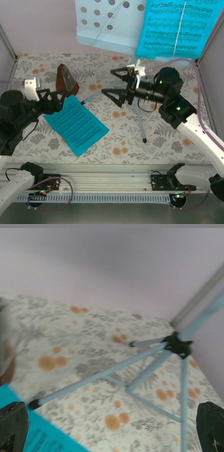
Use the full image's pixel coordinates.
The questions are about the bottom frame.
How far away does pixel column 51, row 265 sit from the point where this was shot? Looking through the camera, pixel column 51, row 265 is about 59.2 centimeters away.
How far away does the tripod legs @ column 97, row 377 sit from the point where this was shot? Looking through the camera, the tripod legs @ column 97, row 377 is about 41.3 centimeters away.
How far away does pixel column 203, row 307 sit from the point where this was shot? Looking through the camera, pixel column 203, row 307 is about 91.3 centimeters away.
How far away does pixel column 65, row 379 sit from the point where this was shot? Looking through the camera, pixel column 65, row 379 is about 50.9 centimeters away.
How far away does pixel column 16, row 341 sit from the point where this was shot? Looking through the camera, pixel column 16, row 341 is about 51.4 centimeters away.
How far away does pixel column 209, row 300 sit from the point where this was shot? Looking through the camera, pixel column 209, row 300 is about 89.1 centimeters away.
